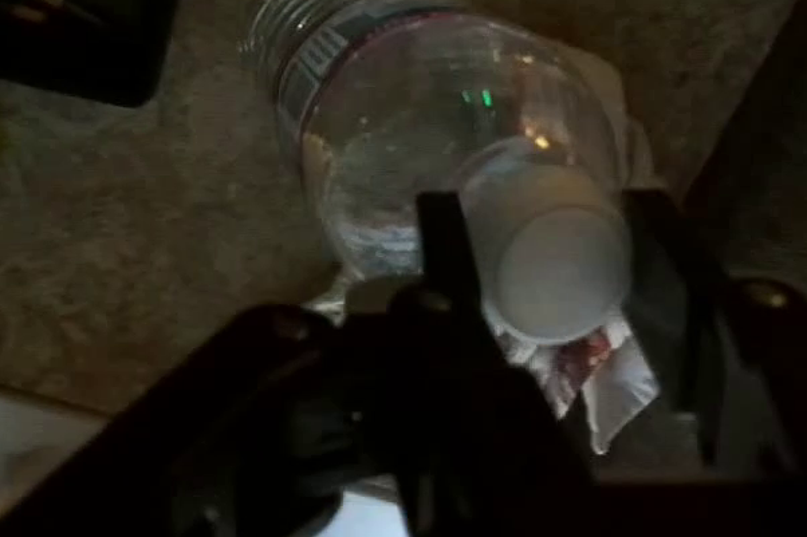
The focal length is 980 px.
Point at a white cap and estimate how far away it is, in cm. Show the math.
Position in the image: (552, 251)
Opposite edges: (535, 164), (570, 340)
Apparent size = √((570 - 535)² + (340 - 164)²) = 179 px
Actual size ≈ 3.0 cm
Distance from the camera = focal length × actual size / apparent size = 980 × 3.0 / 179 = 16.4 cm
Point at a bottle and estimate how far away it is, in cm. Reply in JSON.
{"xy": [433, 103], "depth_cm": 19.1}
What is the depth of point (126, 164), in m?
0.494
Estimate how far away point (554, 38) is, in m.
0.483
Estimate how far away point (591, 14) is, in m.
0.479
